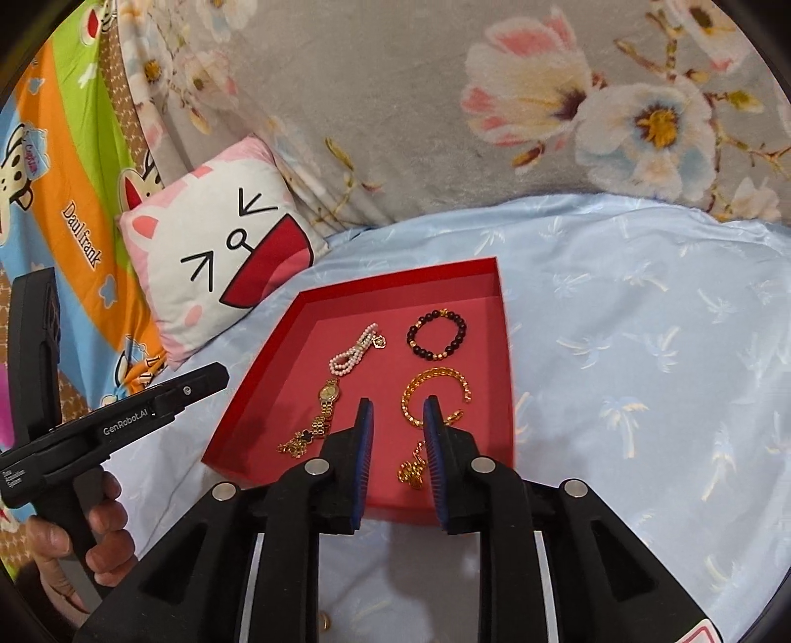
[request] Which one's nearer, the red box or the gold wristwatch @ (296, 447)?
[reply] The gold wristwatch.
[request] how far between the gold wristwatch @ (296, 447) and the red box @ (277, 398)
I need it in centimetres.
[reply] Approx. 7.7cm.
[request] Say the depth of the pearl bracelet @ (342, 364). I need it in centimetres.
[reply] Approx. 31.0cm.
